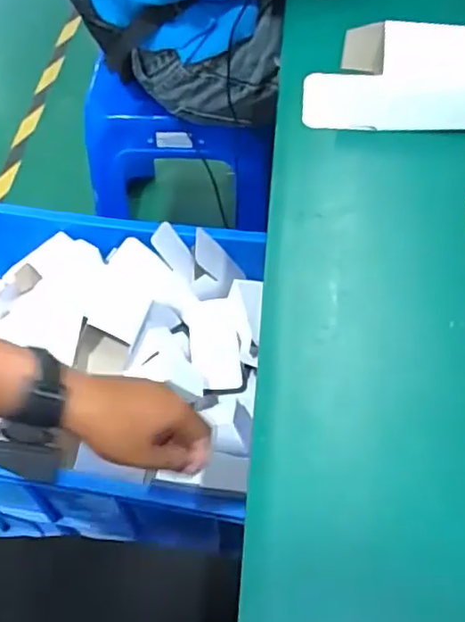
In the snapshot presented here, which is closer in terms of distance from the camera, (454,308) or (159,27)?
(454,308)

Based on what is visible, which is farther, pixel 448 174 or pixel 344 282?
pixel 448 174

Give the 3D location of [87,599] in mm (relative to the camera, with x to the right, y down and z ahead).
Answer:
(-99, 196, 414)

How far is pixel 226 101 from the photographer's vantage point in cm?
82.9

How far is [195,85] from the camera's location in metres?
0.817

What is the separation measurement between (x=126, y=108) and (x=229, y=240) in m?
0.259

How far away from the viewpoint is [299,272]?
387mm

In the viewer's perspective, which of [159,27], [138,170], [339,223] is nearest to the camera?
[339,223]

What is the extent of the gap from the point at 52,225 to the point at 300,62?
1.838 ft

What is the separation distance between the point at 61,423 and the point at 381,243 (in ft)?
0.867

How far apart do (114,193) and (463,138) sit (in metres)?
0.903

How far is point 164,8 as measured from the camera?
749 mm

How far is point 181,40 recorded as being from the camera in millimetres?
773

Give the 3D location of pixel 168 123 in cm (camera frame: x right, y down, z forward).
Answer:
(-9.9, -28.9, 92.9)

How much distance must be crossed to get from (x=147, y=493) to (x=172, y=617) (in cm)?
28.4

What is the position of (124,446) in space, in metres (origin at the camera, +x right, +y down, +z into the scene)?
(-0.086, 0.107, 0.478)

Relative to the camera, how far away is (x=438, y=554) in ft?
1.005

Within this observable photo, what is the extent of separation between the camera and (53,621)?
39.8 cm

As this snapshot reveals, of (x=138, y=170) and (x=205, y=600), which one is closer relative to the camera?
(x=205, y=600)

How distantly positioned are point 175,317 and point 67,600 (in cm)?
53.3

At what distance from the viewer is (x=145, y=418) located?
0.483 m

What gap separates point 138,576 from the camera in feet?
1.419

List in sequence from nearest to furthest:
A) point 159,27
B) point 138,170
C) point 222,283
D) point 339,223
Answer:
point 339,223
point 159,27
point 222,283
point 138,170
